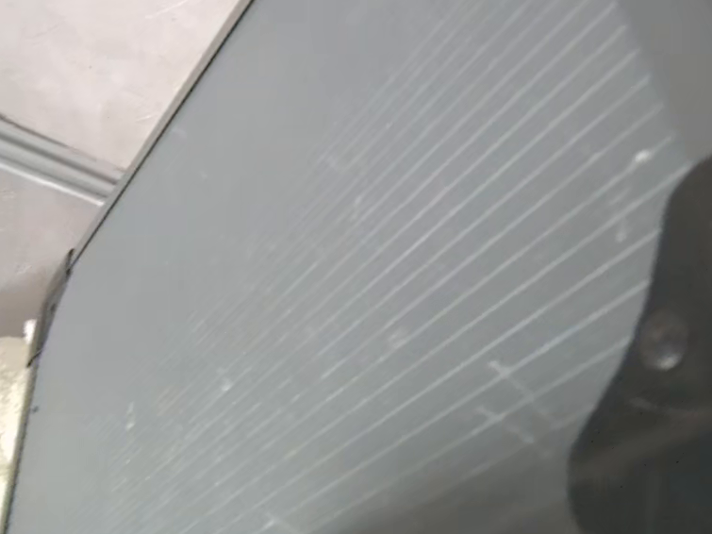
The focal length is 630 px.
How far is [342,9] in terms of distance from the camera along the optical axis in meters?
0.166

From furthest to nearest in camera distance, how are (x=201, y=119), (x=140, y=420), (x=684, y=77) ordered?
(x=201, y=119)
(x=140, y=420)
(x=684, y=77)

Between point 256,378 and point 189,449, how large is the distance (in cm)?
3.2

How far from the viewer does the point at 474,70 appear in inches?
4.46

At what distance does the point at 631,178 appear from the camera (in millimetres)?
78

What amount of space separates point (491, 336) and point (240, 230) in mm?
98

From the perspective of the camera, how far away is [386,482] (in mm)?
103

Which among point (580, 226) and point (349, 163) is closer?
point (580, 226)

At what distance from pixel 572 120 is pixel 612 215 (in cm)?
1.8

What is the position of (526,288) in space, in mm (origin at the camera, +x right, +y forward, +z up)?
(25, 89, -3)

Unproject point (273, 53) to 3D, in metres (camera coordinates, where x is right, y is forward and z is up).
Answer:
(-0.020, 0.195, 0.055)

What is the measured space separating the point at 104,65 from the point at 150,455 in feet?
1.849

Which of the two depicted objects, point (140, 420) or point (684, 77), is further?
point (140, 420)

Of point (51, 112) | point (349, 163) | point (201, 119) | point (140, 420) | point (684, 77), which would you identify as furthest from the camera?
point (51, 112)

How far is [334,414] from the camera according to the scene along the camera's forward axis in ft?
0.395

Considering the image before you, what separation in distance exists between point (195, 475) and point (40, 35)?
593mm

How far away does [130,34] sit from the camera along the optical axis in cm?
63.3

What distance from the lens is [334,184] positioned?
0.471ft

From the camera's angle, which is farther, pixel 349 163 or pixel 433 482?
pixel 349 163

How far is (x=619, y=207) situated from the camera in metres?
0.079

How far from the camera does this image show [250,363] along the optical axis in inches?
5.98

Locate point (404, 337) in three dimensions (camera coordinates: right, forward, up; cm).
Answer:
(0.9, 10.9, -1.1)

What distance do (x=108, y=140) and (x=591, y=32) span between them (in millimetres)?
762
